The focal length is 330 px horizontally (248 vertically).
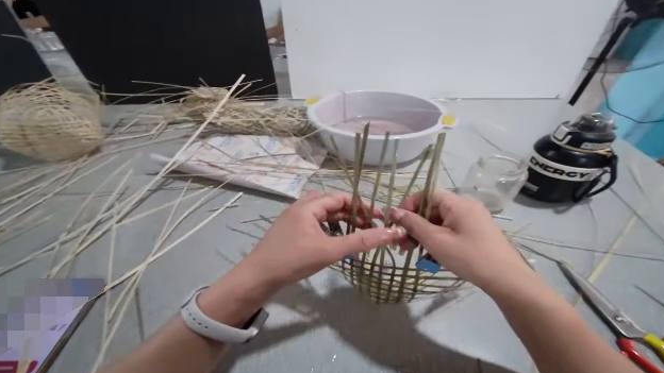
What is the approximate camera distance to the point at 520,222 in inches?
20.24

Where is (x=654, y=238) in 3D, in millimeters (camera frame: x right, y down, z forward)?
(499, 107, 482)

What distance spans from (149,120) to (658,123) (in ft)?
9.345

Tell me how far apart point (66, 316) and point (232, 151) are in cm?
44.7

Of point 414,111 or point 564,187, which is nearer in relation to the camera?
point 564,187

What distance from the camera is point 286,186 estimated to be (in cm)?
60.8

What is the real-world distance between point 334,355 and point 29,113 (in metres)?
0.691

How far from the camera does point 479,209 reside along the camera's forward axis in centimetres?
24.9

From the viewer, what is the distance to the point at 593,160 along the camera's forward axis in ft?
1.582

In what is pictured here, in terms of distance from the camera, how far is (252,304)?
253 millimetres

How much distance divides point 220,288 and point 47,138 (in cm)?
62.2

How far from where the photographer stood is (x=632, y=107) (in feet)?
6.128

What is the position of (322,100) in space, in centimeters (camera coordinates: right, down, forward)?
(-1.8, -24.8, 73.1)

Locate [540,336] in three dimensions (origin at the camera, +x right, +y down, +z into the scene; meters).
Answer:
(0.152, 0.143, 0.230)

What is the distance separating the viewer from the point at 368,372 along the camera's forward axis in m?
0.334

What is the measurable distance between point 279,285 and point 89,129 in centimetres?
64.4

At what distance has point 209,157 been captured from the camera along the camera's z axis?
713 mm

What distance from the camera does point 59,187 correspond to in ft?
2.109

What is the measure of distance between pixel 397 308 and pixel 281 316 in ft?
0.447
